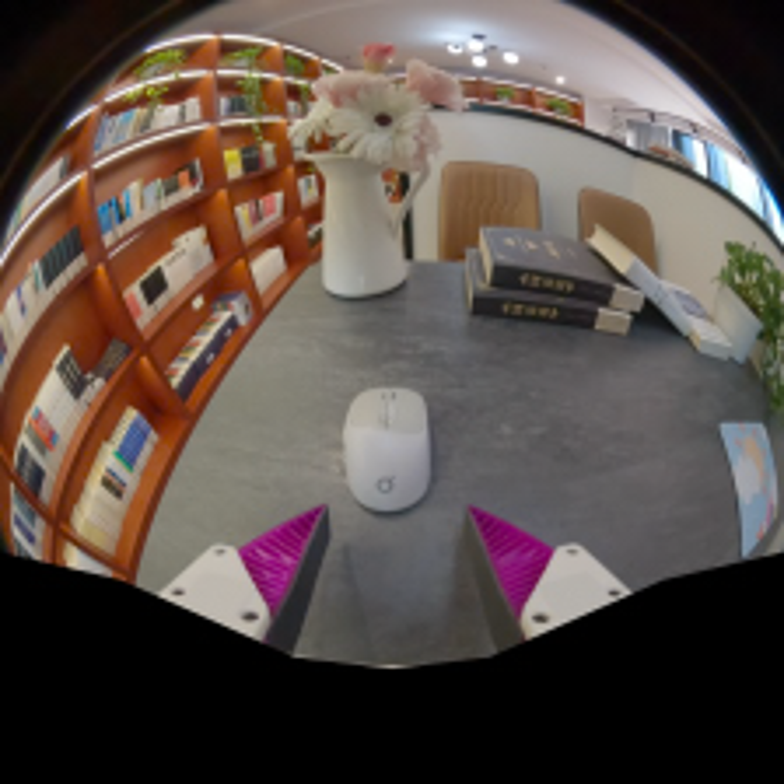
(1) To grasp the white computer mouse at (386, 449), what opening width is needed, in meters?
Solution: 0.06 meters
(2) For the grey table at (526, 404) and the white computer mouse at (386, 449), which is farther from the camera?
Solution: the grey table
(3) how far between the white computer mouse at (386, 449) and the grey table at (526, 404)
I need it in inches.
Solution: 6 inches
